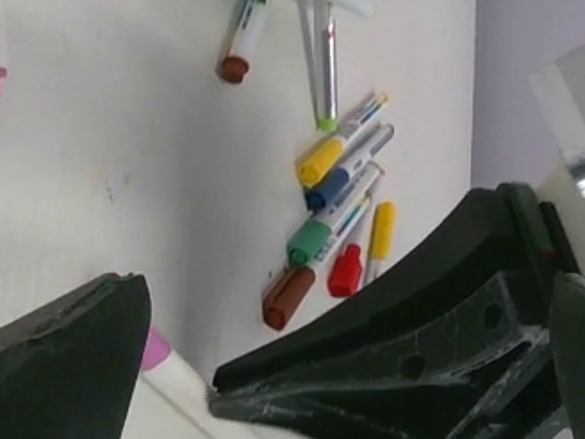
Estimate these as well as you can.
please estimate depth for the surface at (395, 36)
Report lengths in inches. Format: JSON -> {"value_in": 20}
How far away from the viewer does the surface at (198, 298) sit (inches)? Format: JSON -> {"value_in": 10}
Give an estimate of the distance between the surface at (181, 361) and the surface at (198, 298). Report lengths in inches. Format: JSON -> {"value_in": 1}
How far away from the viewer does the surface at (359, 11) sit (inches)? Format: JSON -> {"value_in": 14}
